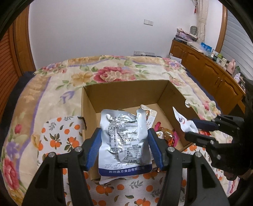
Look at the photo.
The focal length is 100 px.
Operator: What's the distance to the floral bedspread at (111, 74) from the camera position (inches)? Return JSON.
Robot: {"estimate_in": 23.8}
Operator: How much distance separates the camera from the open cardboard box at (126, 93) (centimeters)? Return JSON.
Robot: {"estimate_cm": 32.6}
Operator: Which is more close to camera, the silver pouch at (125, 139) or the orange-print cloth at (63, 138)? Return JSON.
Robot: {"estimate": "silver pouch"}
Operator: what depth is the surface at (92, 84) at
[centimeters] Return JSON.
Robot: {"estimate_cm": 26.1}
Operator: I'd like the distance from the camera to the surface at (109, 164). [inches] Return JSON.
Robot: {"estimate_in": 3.9}
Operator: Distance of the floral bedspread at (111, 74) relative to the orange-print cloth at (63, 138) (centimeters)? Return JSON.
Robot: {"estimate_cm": 47.4}
